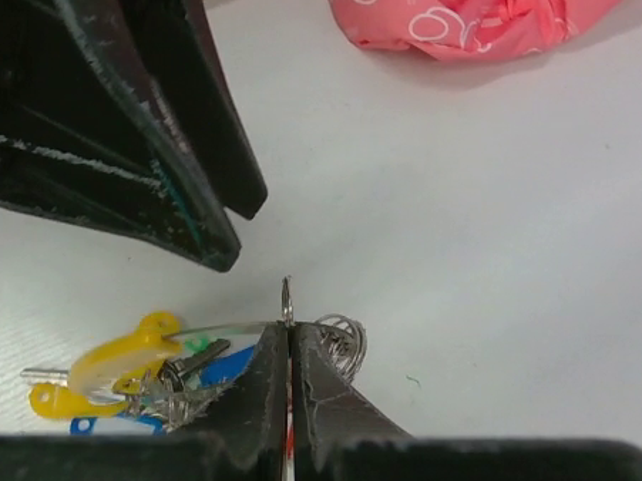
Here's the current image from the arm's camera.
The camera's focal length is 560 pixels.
<question>What's the depth of pixel (392, 399) in this frame?
A) 556 millimeters
B) 985 millimeters
C) 314 millimeters
D) 1744 millimeters</question>
<answer>C</answer>
<question>Pixel (521, 330) is it farther from camera than pixel (571, 36)?
A) No
B) Yes</question>
<answer>A</answer>
<question>Taking depth into account, what's the distance between pixel (234, 177) and pixel (392, 399)?
A) 391 millimeters
B) 122 millimeters
C) 266 millimeters
D) 180 millimeters</question>
<answer>D</answer>
<question>From the camera, how far is pixel (234, 177)?
A) 192 millimeters
B) 663 millimeters
C) 357 millimeters</question>
<answer>A</answer>
<question>please estimate depth for pixel (228, 97)
A) 291 millimeters
B) 177 millimeters</question>
<answer>B</answer>
<question>Looking at this photo, what's the depth of pixel (592, 93)?
A) 448 millimeters
B) 264 millimeters</question>
<answer>A</answer>
<question>Taking depth into account, what's the distance between pixel (571, 36) and pixel (521, 330)?
A) 114 millimeters
B) 53 millimeters
C) 242 millimeters</question>
<answer>C</answer>
